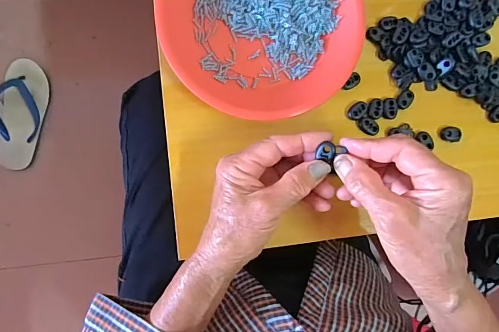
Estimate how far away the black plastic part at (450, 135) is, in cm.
38.9
